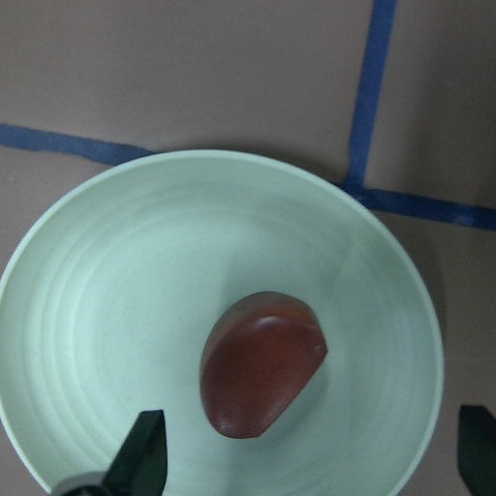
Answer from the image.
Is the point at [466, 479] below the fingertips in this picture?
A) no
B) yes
B
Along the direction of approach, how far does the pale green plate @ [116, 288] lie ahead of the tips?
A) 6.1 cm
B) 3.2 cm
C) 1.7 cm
A
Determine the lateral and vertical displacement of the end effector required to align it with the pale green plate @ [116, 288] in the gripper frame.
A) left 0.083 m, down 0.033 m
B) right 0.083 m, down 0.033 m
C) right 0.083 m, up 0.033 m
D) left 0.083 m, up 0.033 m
D
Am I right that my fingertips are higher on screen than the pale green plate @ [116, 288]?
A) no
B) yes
A
